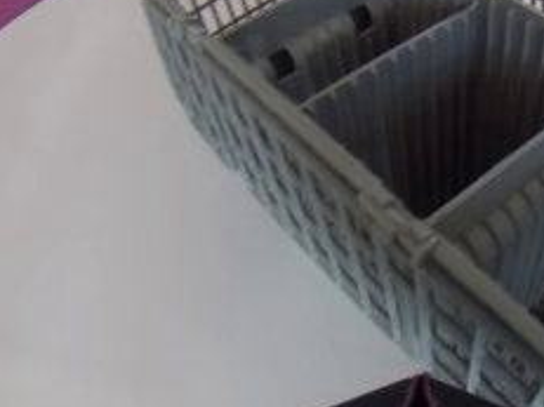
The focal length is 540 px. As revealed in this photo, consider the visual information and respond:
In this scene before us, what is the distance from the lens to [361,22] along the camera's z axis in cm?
19.3

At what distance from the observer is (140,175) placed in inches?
12.03

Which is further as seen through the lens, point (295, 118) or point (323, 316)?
point (323, 316)

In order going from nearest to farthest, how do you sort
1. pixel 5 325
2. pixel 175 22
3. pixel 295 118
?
pixel 295 118 → pixel 175 22 → pixel 5 325

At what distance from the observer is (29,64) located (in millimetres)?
437

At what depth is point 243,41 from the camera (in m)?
0.181

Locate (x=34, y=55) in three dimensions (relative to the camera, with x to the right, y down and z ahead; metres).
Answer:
(-0.225, -0.134, 0.445)

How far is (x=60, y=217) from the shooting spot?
1.006 feet

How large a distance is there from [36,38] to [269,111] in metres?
0.422

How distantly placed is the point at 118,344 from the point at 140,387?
26 millimetres

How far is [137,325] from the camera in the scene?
0.813 feet

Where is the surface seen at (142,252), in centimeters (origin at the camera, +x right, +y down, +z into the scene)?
(-6.8, 2.4, 27.2)

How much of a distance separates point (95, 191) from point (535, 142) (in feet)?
0.849

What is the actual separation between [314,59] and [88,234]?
0.170 meters

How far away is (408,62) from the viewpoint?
153 mm

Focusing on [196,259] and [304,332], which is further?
[196,259]

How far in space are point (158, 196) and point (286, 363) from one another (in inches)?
4.83

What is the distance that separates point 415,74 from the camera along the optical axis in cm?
15.6

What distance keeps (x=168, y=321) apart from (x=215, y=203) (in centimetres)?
6.6

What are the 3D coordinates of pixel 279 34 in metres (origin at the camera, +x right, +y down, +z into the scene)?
(0.000, -0.060, 0.185)

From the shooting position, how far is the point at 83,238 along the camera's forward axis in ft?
0.954

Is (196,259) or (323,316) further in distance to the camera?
(196,259)

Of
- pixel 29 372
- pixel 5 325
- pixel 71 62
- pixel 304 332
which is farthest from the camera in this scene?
pixel 71 62
